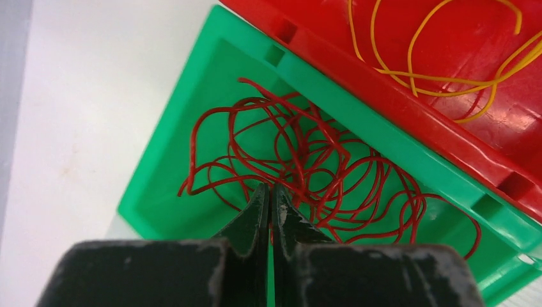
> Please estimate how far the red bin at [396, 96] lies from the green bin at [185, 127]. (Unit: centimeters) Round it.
9 centimeters
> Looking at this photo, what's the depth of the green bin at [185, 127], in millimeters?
133 millimeters
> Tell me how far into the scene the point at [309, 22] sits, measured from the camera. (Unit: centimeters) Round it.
16 centimeters
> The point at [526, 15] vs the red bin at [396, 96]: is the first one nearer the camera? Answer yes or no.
No
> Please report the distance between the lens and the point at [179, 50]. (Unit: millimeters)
213 millimeters
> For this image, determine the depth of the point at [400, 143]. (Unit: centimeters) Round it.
9 centimeters
